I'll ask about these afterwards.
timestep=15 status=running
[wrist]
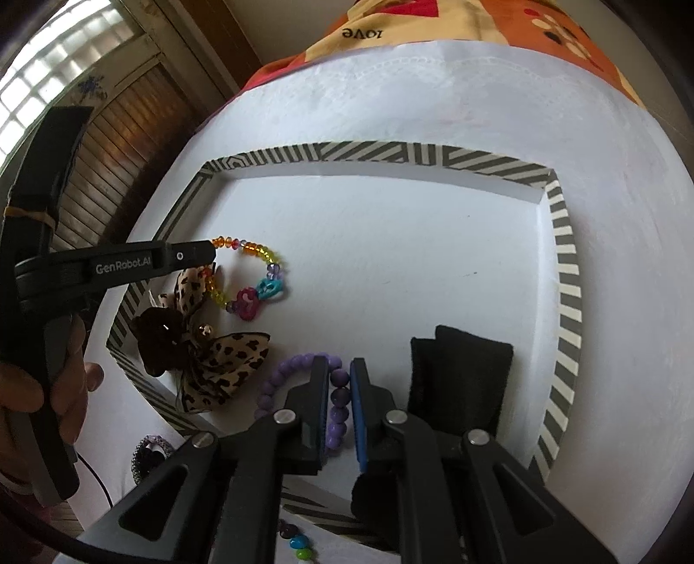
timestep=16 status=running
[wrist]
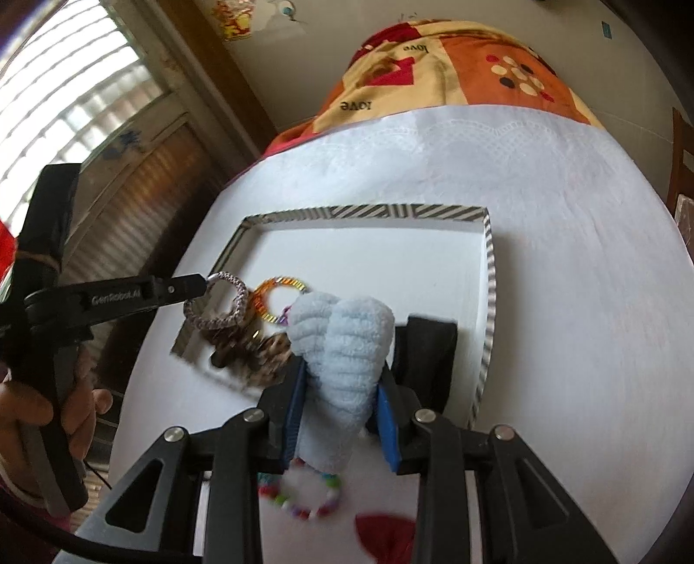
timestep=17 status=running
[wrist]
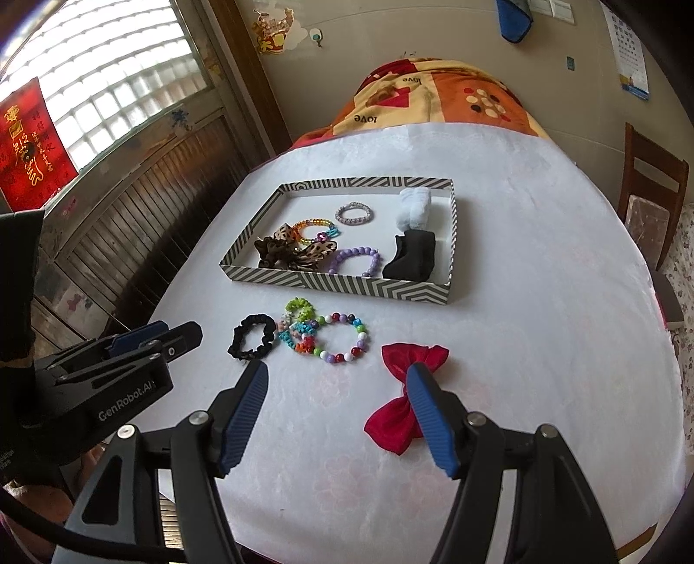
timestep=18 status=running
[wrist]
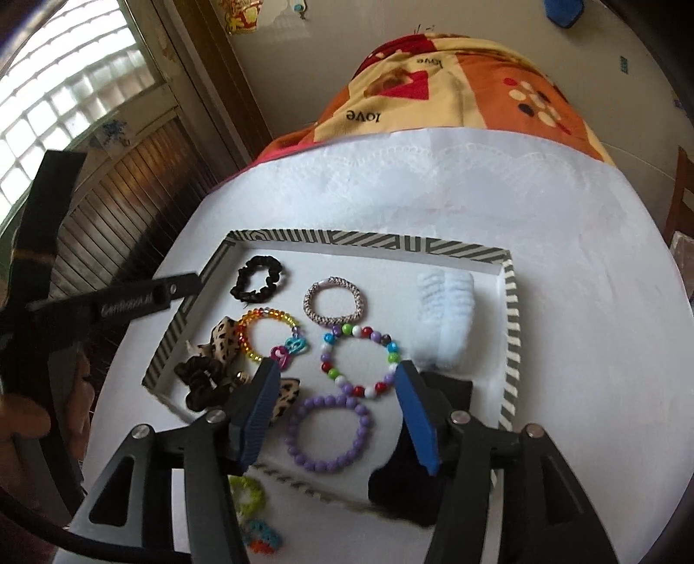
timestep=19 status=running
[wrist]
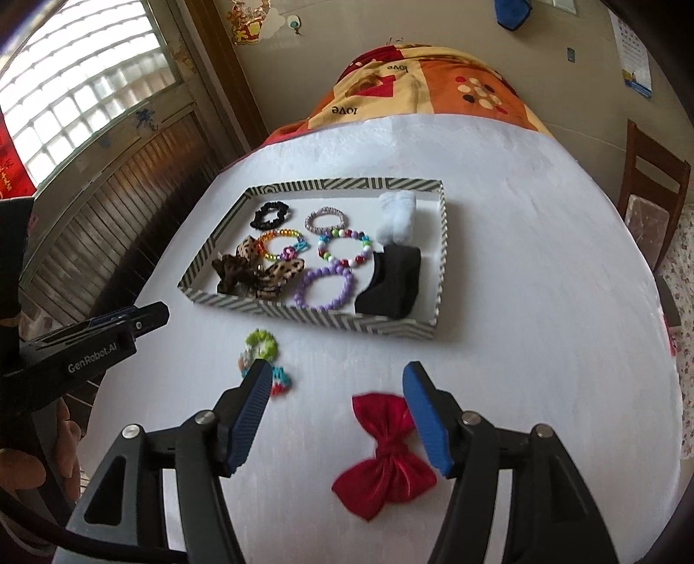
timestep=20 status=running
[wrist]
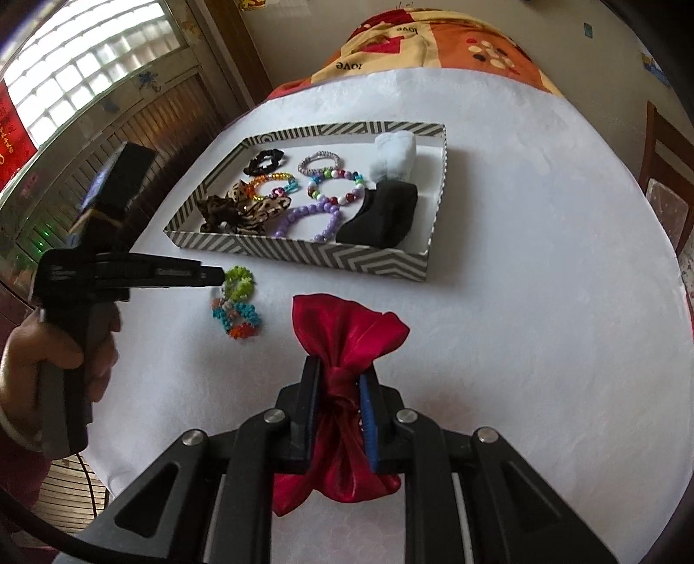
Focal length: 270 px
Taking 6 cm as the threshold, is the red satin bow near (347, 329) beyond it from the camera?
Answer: yes
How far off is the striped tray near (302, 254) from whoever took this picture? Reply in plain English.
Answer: It's 22.6 cm away.
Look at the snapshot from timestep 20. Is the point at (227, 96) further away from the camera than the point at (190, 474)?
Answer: yes
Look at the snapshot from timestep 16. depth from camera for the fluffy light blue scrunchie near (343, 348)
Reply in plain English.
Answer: I'd estimate 10.8 cm.
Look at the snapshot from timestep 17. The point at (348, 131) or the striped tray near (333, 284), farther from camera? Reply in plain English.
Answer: The point at (348, 131) is deeper.
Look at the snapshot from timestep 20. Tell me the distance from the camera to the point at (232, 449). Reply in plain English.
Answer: The point at (232, 449) sits about 6.4 cm away.
